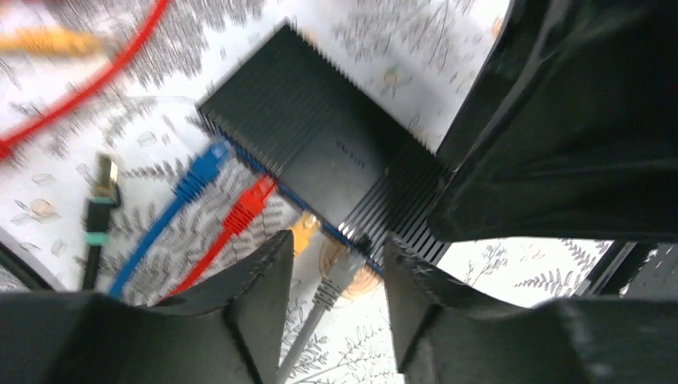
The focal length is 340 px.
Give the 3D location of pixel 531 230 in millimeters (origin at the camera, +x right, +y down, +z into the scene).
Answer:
(65, 12, 117)

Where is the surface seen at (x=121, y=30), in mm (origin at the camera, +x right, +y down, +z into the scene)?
(-120, -91, 186)

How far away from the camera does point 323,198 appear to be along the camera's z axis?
16.7cm

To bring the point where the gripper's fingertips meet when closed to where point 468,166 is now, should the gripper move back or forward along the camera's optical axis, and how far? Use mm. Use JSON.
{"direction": "back", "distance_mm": 33}

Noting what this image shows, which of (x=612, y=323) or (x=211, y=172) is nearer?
(x=612, y=323)

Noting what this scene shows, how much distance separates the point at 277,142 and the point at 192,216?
0.062 m

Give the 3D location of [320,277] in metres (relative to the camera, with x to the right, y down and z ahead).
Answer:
(-0.011, 0.045, 0.188)

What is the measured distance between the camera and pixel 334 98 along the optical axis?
0.573 feet

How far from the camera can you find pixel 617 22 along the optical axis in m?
0.076

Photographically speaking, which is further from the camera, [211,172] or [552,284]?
[552,284]

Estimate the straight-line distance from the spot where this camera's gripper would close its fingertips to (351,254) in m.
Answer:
0.028

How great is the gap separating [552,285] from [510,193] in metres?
0.137

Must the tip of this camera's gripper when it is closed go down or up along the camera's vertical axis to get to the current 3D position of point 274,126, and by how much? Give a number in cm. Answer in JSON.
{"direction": "up", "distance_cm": 5.2}

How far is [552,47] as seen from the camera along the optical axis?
3.43 inches

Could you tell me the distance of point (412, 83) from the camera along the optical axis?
21.4 centimetres

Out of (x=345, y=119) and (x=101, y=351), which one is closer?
(x=101, y=351)

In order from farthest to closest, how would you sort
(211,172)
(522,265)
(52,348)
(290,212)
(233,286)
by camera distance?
(522,265) → (290,212) → (211,172) → (233,286) → (52,348)

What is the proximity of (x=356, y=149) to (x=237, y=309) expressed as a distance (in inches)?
4.53

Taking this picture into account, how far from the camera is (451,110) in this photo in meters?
0.217

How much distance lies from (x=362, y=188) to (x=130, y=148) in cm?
12.3

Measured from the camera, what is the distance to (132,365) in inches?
1.70

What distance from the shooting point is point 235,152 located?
0.188 m

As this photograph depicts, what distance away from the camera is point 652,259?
229mm

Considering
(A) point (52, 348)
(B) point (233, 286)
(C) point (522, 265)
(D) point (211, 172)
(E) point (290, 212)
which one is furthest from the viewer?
(C) point (522, 265)

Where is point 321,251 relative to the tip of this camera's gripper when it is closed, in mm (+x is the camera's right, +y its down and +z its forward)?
(-8, 12, 41)

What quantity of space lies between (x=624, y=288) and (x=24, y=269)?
1.114 ft

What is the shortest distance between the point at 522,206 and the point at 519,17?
0.280 feet
